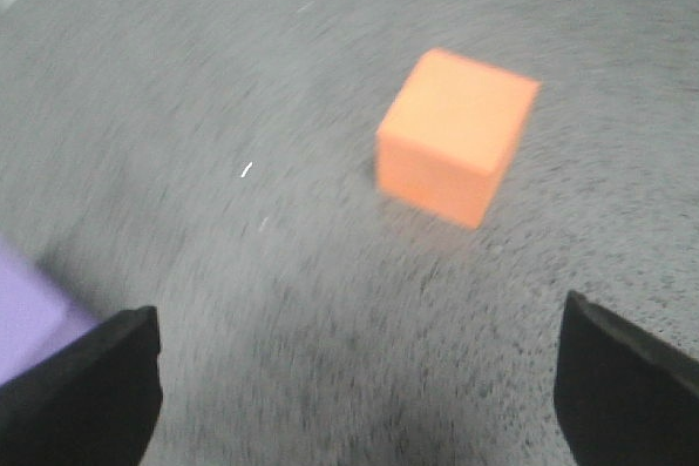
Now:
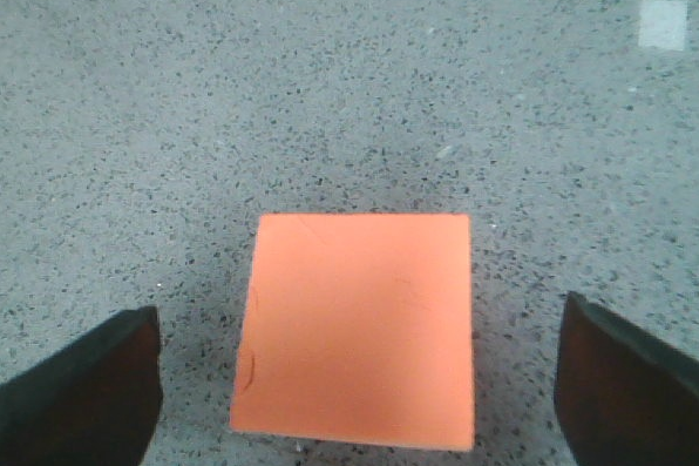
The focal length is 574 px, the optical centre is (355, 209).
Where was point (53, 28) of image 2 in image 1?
out of view
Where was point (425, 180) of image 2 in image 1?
hidden
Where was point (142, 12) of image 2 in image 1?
out of view
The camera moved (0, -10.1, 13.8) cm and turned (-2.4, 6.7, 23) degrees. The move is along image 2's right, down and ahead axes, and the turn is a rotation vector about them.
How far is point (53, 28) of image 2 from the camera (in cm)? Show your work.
Match in image 1: out of view, so can't triangulate
Depth ~ 29.9 cm
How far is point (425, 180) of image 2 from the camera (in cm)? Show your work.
Match in image 1: hidden, so can't triangulate
Depth ~ 23.1 cm
